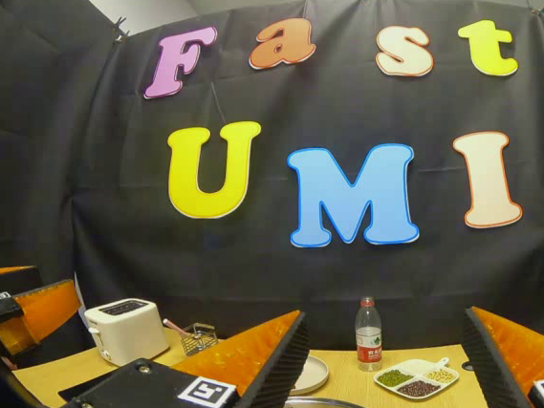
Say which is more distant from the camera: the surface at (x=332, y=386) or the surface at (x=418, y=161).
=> the surface at (x=418, y=161)
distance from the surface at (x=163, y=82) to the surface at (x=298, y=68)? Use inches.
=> ~21.0 in
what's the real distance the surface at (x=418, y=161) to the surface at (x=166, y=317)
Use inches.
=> ~37.4 in
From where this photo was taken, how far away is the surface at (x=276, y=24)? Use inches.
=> ~38.1 in
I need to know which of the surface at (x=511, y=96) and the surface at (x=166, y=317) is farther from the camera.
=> the surface at (x=166, y=317)
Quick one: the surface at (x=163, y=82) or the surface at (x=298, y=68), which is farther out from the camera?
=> the surface at (x=163, y=82)
